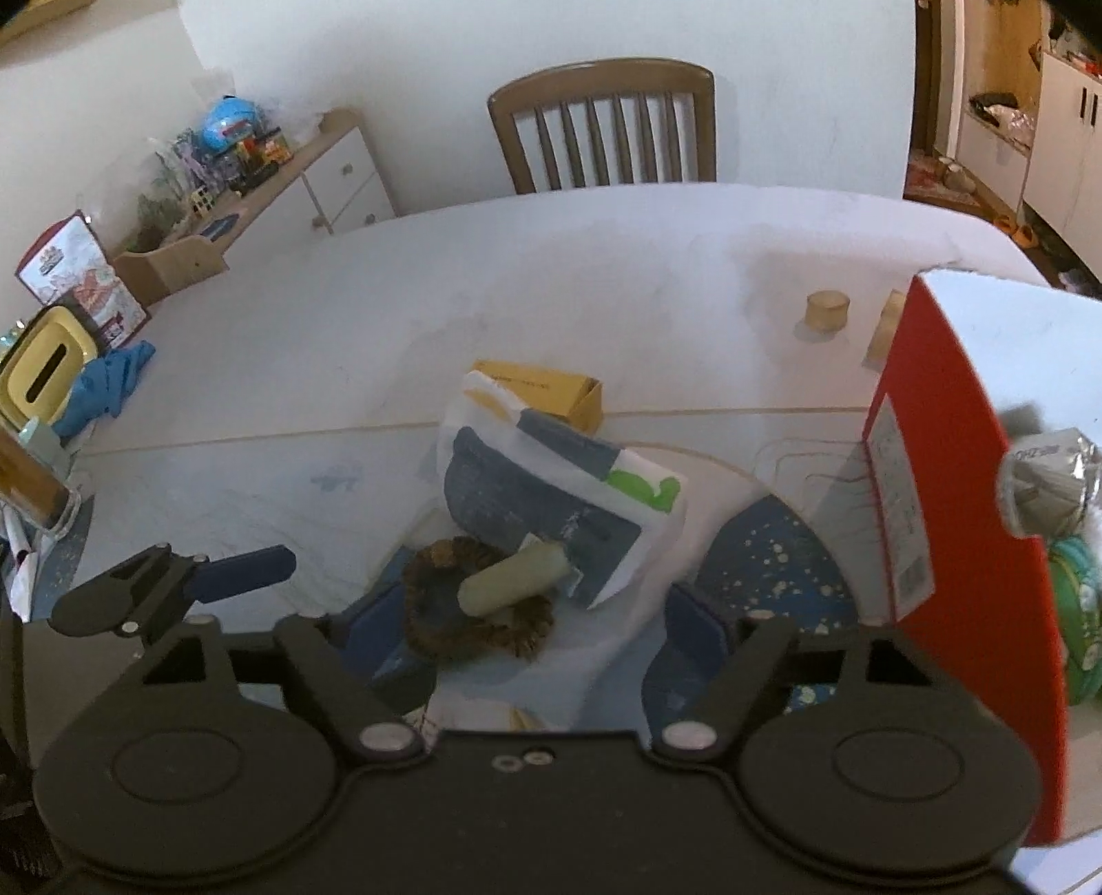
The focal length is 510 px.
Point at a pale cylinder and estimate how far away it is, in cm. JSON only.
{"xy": [512, 586], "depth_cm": 20.9}
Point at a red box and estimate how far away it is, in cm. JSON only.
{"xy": [958, 482], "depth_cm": 13.6}
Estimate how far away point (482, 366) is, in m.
0.288
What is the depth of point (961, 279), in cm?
15.1
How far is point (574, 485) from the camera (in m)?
0.209
